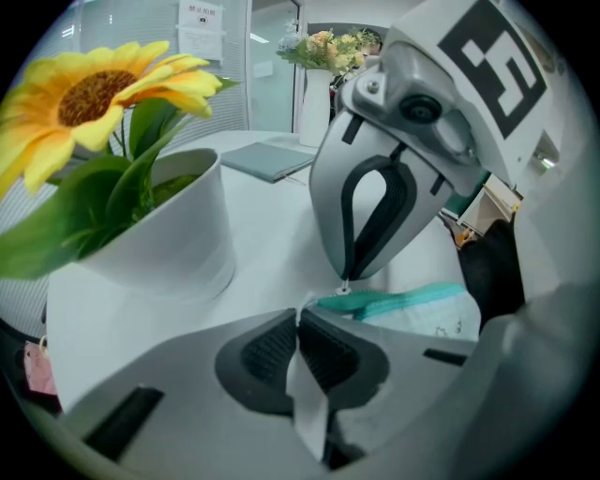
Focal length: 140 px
camera to the point at column 304, row 256 distance pls
143 mm

Depth-wise, the point at column 213, row 145 or the point at column 313, row 325: which comes first?
The point at column 313, row 325

In this image, which is closer: the point at column 242, row 227 or the point at column 419, row 326?
The point at column 419, row 326

What's the distance to the point at column 425, row 255 from the camera position?
149 mm

How far into the scene is the point at column 417, row 196, counting from the camera?
87 mm

